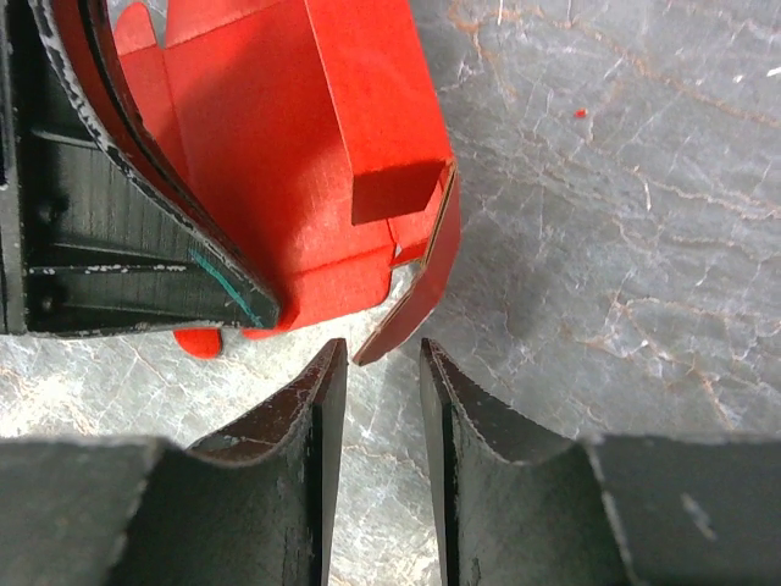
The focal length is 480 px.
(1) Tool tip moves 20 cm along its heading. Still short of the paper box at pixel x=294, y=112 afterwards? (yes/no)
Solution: No
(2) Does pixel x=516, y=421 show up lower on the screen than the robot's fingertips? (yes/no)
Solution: Yes
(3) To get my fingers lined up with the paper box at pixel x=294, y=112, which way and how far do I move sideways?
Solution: Left by 36 mm
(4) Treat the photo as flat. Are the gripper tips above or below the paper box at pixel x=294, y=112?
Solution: Below
